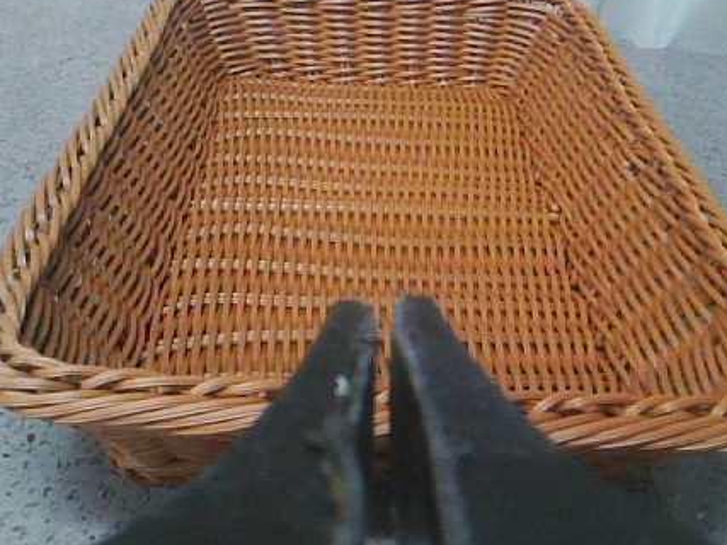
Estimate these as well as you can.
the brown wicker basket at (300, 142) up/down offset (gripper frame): down: 7.0 cm
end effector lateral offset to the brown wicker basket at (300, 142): left: 3.8 cm
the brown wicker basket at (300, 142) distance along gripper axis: 31.0 cm
